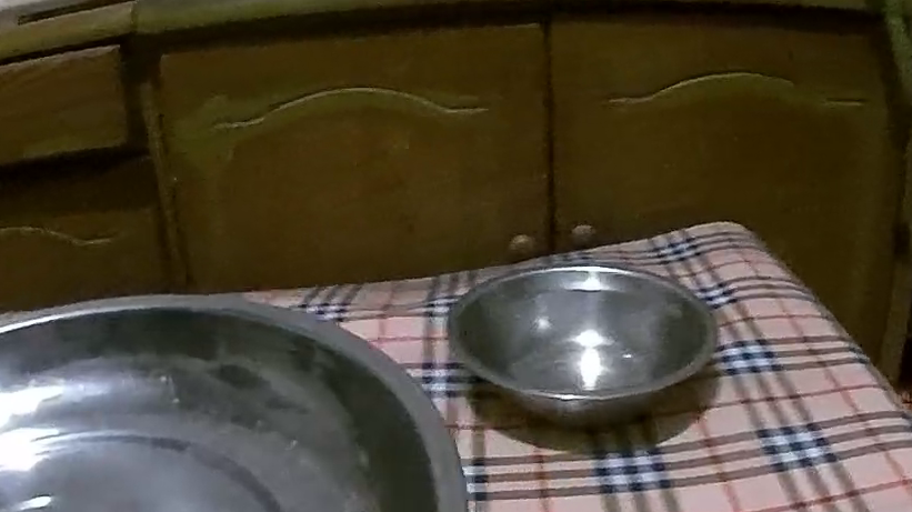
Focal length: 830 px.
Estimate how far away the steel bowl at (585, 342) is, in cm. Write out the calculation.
Actual size ≈ 16.3 cm
Edges: (452, 344), (714, 344)
Apparent size = 714 − 452 = 262 px
Distance = focal length × actual size ÷ apparent size = 830 × 16.3 ÷ 262 = 51.6 cm
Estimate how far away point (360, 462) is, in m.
0.188
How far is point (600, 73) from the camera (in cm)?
72.2
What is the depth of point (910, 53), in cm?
62.7
